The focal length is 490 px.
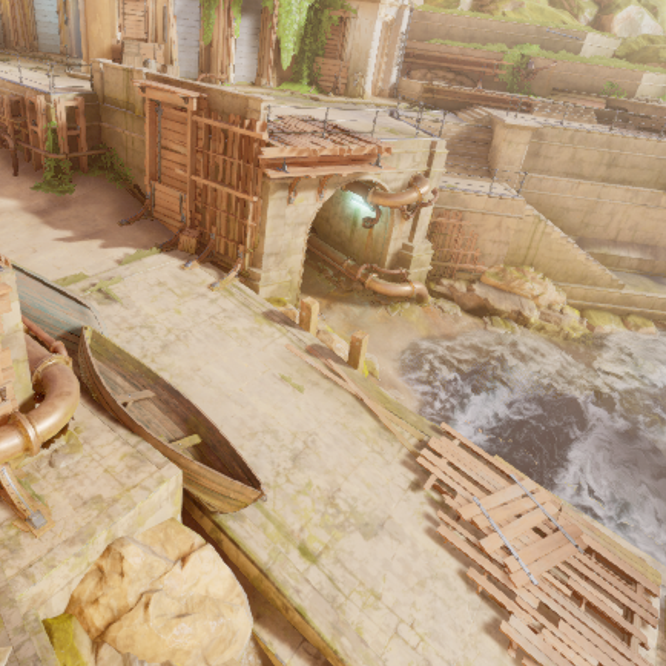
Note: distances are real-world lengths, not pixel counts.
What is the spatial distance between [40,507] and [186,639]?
2.93 metres

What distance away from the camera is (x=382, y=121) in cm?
1968

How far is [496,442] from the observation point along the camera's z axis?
16.0m

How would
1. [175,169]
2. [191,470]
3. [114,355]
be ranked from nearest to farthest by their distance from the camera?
[191,470]
[114,355]
[175,169]

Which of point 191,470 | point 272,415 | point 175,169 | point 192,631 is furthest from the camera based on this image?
point 175,169

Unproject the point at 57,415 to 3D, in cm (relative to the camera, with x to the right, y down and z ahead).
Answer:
(-433, 126, 755)

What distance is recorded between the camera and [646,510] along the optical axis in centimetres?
1490

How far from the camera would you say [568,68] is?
25.9 metres

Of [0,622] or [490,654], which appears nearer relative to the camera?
[0,622]

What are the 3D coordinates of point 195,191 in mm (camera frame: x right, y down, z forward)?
(-4571, -4724, 15510)

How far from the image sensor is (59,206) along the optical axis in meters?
15.9

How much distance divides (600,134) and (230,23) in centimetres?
1715

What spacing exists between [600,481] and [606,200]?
43.1ft

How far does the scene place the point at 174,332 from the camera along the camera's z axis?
508 inches

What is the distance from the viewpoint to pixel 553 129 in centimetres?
2089

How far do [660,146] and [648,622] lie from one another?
1902cm

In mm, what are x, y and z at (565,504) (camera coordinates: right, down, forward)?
(5566, 4048, 12999)

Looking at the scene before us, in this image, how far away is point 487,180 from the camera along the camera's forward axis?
21248 mm

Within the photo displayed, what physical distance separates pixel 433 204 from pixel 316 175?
5942 mm

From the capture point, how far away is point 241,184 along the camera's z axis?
46.5 feet

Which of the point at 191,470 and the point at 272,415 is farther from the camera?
the point at 272,415

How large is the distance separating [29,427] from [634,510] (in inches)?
595

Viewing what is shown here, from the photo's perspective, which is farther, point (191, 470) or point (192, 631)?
point (191, 470)
